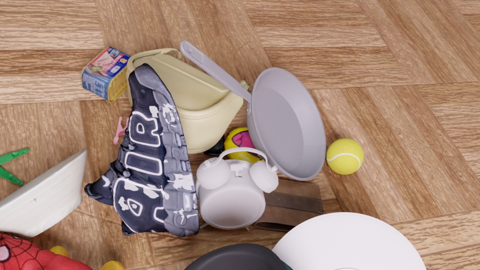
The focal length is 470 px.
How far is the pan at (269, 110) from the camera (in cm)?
75.2
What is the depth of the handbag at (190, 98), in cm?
80.0
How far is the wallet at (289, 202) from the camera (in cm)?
77.1
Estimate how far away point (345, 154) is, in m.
0.80
